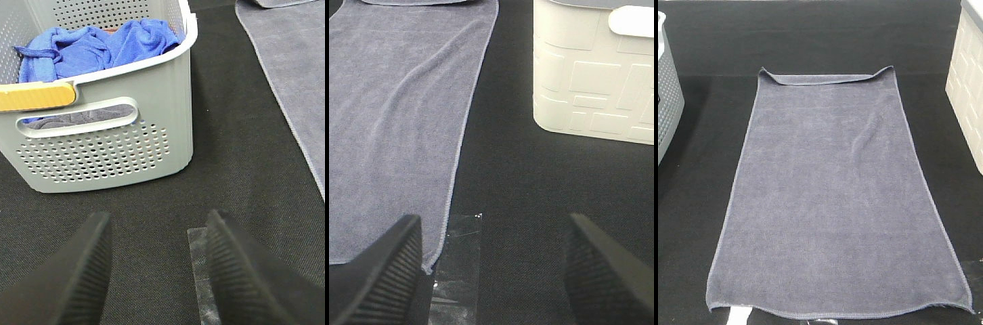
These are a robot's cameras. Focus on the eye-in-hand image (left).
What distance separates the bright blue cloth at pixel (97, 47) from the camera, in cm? 50.6 centimetres or so.
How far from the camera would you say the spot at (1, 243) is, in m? That's 0.414 metres.
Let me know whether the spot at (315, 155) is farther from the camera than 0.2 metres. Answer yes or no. yes
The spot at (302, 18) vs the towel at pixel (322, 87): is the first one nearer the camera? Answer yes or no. no
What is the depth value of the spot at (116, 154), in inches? The depth is 15.1 inches.
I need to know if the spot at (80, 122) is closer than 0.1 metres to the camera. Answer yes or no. no
